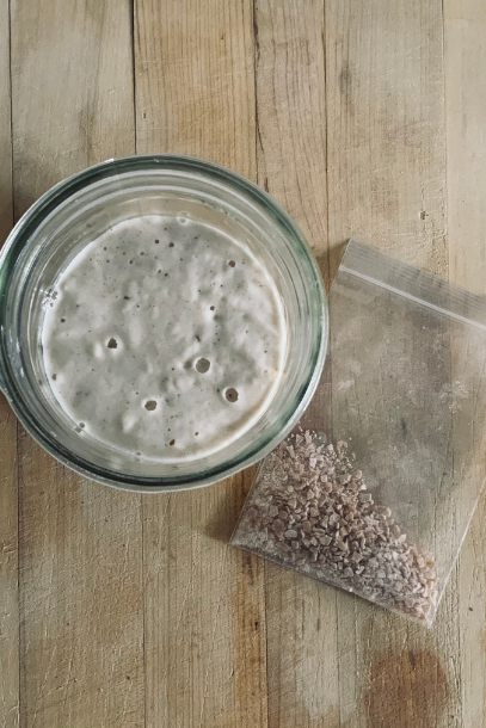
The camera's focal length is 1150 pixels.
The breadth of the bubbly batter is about 0.085 m.
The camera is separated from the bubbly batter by 0.401 m.
